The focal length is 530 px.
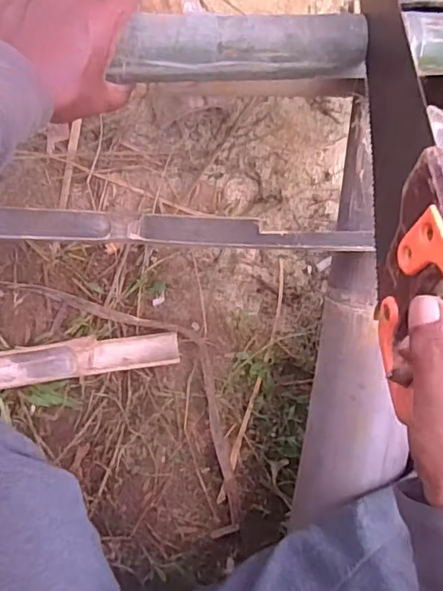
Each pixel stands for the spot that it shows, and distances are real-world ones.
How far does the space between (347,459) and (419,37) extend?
1.193ft

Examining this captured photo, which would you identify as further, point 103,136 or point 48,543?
point 103,136

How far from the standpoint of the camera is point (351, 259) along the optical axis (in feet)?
1.609

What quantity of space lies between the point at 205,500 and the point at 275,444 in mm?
101

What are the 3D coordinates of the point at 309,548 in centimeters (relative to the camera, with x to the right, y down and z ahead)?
(7.7, 22.3, 48.1)

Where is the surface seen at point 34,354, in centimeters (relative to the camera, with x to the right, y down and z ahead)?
(-19.2, 6.1, 53.5)

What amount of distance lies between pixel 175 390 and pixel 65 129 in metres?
0.303

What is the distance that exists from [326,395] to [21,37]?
15.49 inches

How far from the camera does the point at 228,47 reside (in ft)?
1.319

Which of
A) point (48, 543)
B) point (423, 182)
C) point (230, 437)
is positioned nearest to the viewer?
point (48, 543)

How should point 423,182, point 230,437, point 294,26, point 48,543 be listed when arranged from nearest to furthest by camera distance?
point 48,543, point 423,182, point 294,26, point 230,437

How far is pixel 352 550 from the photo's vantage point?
468 mm

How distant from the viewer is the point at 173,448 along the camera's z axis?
1.918 ft

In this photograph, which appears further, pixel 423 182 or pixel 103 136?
pixel 103 136

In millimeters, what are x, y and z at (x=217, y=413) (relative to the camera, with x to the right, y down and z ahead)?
(-6, 130, 589)

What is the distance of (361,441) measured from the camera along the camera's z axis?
49.6cm

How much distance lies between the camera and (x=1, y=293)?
53.9cm

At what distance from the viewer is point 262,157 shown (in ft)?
1.958

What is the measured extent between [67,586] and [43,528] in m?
0.033

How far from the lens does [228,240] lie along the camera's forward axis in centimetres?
45.7

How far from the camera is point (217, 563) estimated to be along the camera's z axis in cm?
60.0

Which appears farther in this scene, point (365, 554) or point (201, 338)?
point (201, 338)

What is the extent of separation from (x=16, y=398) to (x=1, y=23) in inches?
14.16
